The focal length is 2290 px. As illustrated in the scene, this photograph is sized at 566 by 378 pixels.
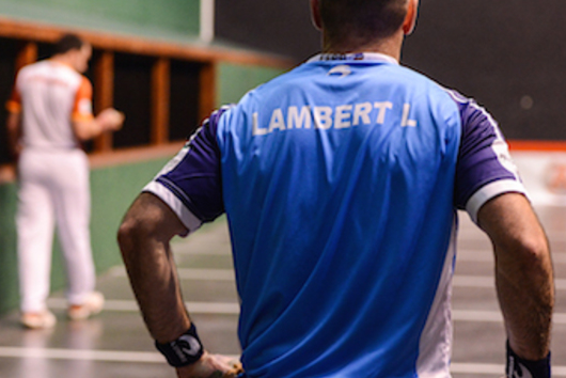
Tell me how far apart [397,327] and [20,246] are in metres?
10.5

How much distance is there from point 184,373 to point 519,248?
39.8 inches

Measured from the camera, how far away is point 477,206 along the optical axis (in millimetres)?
3939

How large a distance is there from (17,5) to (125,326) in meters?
4.76

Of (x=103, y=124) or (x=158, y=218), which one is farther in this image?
(x=103, y=124)

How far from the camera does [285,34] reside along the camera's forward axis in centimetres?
3535

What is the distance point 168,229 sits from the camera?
170 inches

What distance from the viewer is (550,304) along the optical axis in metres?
4.05

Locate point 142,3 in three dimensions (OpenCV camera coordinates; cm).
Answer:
(-173, -228, 2824)

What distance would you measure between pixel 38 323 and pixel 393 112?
10525 mm

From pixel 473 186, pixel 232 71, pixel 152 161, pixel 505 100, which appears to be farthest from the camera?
pixel 505 100

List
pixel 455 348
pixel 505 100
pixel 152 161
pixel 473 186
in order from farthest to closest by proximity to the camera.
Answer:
pixel 505 100
pixel 152 161
pixel 455 348
pixel 473 186

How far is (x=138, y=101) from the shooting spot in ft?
71.4

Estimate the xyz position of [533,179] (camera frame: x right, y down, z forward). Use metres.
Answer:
(3.53, -0.13, 32.42)

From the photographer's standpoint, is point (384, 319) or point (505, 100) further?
point (505, 100)

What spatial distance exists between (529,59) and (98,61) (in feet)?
53.9

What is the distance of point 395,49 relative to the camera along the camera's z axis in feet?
14.1

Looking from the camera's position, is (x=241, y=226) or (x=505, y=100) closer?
(x=241, y=226)

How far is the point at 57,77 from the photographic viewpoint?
14301mm

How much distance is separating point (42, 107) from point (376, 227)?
10.5 metres

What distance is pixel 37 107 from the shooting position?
14368mm

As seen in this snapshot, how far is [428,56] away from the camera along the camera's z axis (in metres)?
34.9

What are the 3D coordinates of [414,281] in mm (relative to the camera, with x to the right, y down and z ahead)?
(234, 164, 4071)
